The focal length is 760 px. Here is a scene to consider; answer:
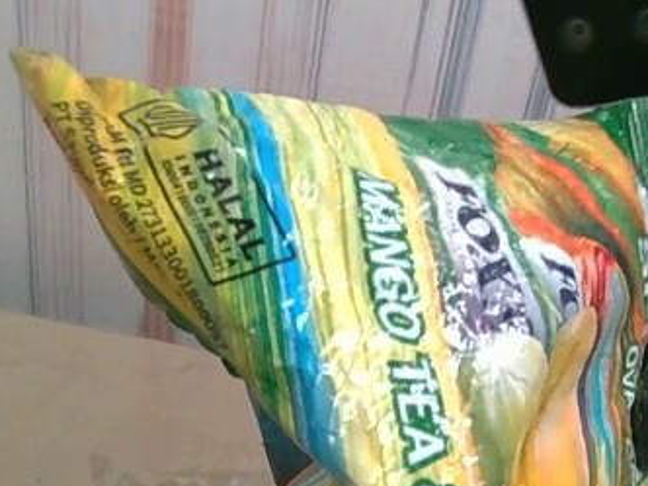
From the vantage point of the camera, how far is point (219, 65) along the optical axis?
63.6cm

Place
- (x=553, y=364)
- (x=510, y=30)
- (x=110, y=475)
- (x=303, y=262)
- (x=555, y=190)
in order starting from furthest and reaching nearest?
(x=510, y=30) > (x=110, y=475) > (x=555, y=190) > (x=553, y=364) > (x=303, y=262)

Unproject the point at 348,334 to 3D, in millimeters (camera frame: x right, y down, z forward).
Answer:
(2, 9, 72)

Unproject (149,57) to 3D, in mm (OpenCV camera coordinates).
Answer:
(-137, -147, 644)

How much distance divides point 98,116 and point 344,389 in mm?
33

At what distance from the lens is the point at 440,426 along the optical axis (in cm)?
7.2

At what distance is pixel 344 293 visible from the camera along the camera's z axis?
74mm

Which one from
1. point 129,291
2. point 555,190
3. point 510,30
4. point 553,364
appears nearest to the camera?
point 553,364

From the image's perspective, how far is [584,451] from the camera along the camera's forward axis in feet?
0.354

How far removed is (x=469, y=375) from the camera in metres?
0.079

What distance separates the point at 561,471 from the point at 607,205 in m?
0.048

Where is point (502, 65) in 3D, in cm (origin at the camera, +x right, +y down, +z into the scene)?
(14.1, -13.9, 59.8)

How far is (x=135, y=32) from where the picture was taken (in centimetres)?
63.8

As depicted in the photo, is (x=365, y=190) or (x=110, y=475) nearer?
(x=365, y=190)

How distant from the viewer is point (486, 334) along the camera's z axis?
86 millimetres

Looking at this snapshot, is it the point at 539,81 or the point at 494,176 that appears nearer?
the point at 494,176

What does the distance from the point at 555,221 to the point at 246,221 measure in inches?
2.24

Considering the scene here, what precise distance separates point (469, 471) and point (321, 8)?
572 millimetres

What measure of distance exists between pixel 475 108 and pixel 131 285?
353 millimetres

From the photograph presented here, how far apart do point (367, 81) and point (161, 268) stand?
563 millimetres

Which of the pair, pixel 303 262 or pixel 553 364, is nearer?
pixel 303 262

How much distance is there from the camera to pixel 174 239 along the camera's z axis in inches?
2.91

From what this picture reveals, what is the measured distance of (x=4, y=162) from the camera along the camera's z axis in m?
0.699
